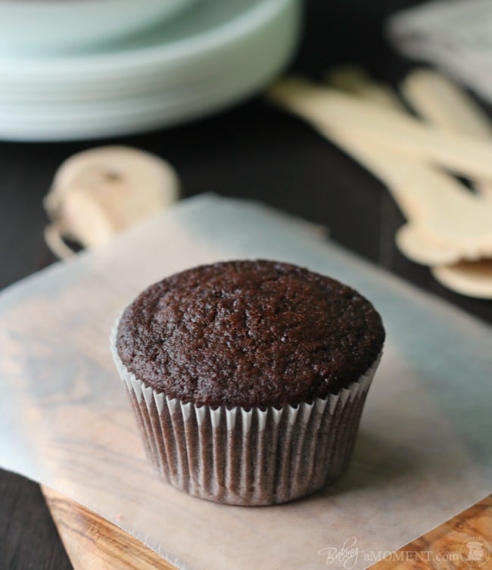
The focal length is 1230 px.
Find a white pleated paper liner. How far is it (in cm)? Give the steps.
Location: (247, 443)
Edges: (142, 436), (351, 447)
Apparent span = √((351 − 142)² + (447 − 436)²) = 209 px
Real span ≈ 5.5 cm
Distance from the camera = focal length × real span / apparent span = 1230 × 5.5 / 209 = 32.4 cm
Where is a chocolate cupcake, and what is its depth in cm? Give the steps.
Location: (247, 378)
Edges: (120, 374), (370, 381)
Apparent span = √((370 − 120)² + (381 − 374)²) = 250 px
Real span ≈ 6.6 cm
Distance from the camera = focal length × real span / apparent span = 1230 × 6.6 / 250 = 32.5 cm
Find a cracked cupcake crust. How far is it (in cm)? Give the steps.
Location: (248, 334)
Edges: (116, 337), (382, 334)
Apparent span = √((382 − 116)² + (337 − 334)²) = 266 px
Real span ≈ 6.9 cm
Distance from the camera = focal length × real span / apparent span = 1230 × 6.9 / 266 = 31.9 cm
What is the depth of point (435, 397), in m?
0.363
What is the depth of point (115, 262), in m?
0.419
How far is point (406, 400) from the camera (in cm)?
36.4
